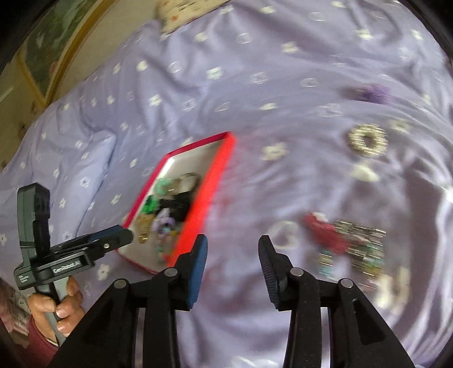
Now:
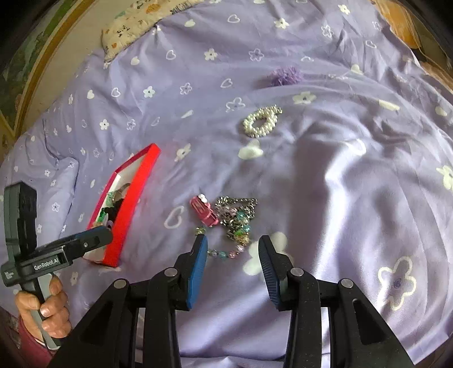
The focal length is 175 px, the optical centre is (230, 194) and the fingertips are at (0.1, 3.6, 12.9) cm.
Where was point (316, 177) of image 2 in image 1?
[429, 219]
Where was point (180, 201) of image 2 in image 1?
[285, 214]
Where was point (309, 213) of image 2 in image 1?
[425, 254]
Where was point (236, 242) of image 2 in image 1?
[366, 274]
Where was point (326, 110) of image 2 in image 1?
[423, 146]
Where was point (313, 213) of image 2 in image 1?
[429, 255]
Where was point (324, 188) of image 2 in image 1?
[435, 232]
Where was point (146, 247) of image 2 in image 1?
[240, 266]
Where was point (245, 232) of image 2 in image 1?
[377, 266]
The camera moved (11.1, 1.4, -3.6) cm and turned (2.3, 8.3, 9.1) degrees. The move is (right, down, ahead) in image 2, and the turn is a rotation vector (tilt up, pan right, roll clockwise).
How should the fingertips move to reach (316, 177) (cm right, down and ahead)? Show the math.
Match in image 1: (429, 219)
Lens distortion: too large to triangulate
Depth by eye ≈ 14.7 cm
Right of the camera ≈ 8.0 cm
Down from the camera ≈ -1.6 cm
Offset = (right, down, depth) - fingertips = (8.0, -1.6, 14.7) - (0.1, 3.6, 12.9) = (7.9, -5.2, 1.8) cm
Between the fingers? no
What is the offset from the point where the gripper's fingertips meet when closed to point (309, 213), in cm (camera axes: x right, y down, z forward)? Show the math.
Match in image 1: (425, 254)
Lens distortion: too large to triangulate
Depth by eye ≈ 13.3 cm
Right of the camera ≈ 6.5 cm
Down from the camera ≈ 1.6 cm
Offset = (right, down, depth) - fingertips = (6.5, 1.6, 13.3) - (0.1, 3.6, 12.9) = (6.4, -2.0, 0.4) cm
Between the fingers? no
